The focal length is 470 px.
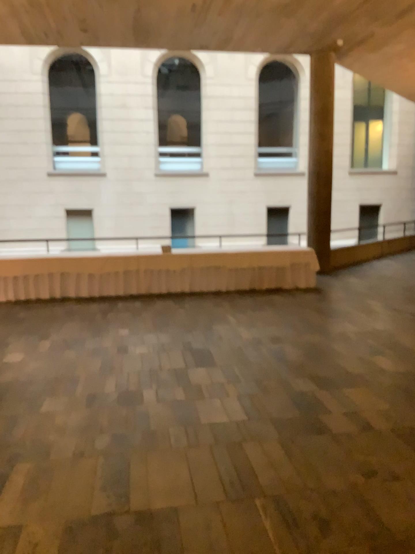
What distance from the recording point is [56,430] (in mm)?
3270

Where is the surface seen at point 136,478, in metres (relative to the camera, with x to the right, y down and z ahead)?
(-0.41, 1.19, 2.69)

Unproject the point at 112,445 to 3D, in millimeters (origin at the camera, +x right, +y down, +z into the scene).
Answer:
(-616, 1142, 3045)

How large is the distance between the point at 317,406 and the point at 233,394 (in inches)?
27.3

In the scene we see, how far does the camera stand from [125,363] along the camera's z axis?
4637 mm

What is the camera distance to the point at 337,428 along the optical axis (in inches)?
126

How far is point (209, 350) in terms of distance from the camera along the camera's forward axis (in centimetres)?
497

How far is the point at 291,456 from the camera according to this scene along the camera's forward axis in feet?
9.41

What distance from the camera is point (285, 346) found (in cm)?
499

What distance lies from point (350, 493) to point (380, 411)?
1076 mm

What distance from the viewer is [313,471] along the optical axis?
2.71 metres

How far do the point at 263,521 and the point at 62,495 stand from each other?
1.10 meters

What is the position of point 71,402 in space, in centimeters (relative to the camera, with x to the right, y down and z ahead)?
(-109, 105, 374)

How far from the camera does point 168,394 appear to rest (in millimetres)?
3883

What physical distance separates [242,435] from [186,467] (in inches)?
20.6

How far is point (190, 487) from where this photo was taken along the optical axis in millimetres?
2594
